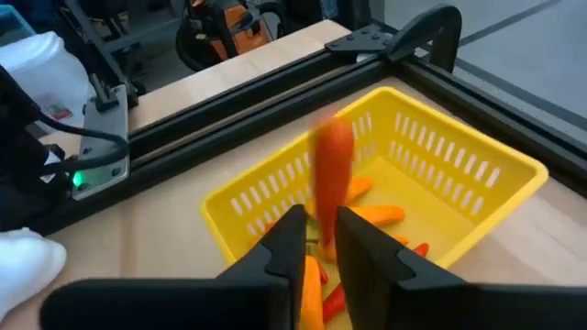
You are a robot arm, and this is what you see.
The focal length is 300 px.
- Fingertips to the yellow basket seen at 477,156, what's the distance? Answer in mm.
- My estimate: 116 mm.
